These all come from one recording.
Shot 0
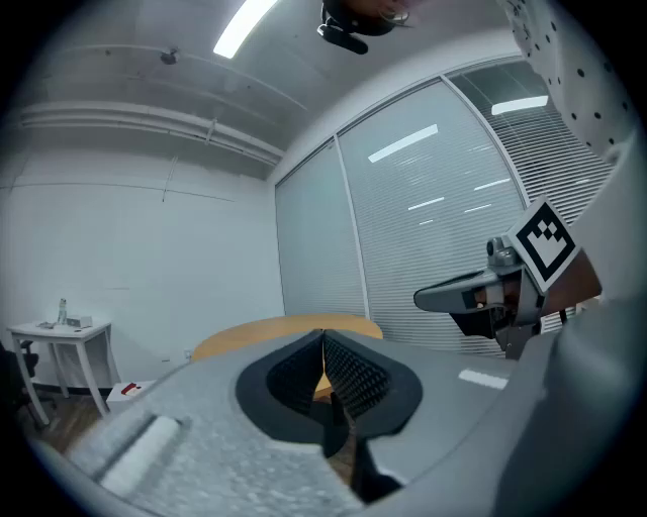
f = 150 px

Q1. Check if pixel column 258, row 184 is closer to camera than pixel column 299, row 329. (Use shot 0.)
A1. no

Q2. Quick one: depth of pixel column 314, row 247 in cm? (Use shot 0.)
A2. roughly 146 centimeters

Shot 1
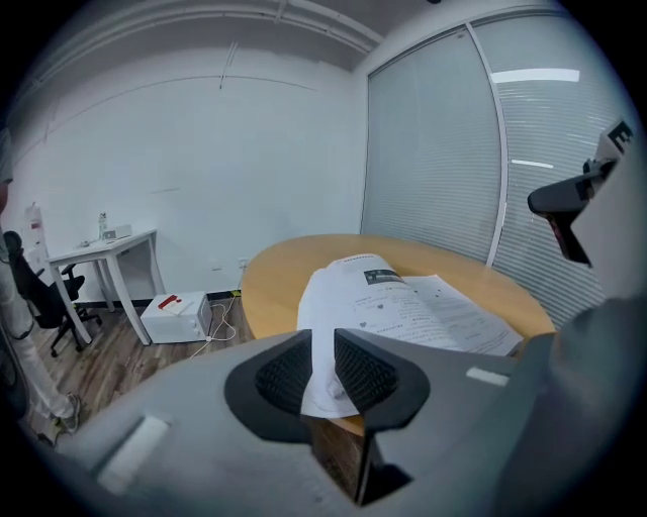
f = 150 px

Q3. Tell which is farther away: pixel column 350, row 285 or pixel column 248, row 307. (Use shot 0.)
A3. pixel column 248, row 307

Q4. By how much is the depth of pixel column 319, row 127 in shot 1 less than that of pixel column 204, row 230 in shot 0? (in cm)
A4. 26 centimeters

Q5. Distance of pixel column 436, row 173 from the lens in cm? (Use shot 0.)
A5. roughly 76 centimeters

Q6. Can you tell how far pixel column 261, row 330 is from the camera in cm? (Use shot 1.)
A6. roughly 19 centimeters

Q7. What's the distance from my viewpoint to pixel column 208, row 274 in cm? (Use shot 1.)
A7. roughly 127 centimeters

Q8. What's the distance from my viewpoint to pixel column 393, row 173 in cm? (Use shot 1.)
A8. roughly 106 centimeters

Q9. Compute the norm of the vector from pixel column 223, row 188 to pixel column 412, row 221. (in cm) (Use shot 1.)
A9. roughly 154 centimeters

